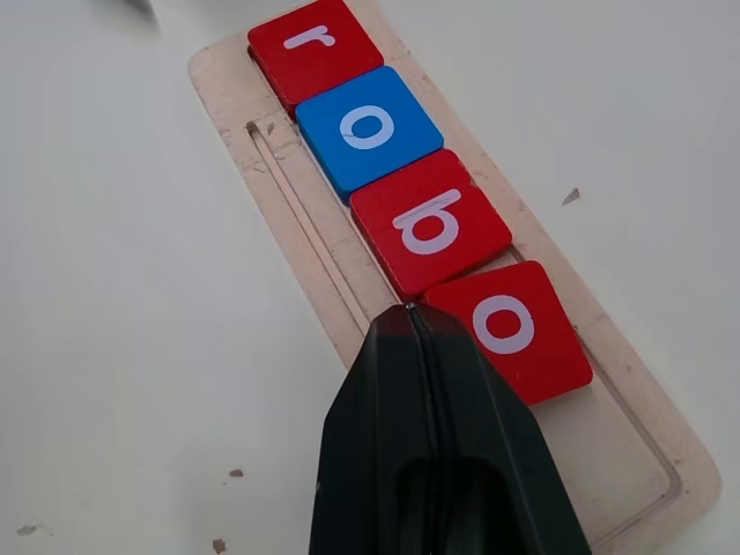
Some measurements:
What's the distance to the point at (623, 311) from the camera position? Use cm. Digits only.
11.1
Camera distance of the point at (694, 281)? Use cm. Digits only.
11.2
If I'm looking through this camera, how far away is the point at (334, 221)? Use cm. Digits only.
11.3
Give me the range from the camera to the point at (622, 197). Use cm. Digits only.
11.9
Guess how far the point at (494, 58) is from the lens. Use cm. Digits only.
13.2
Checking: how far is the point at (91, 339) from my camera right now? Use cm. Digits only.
11.3
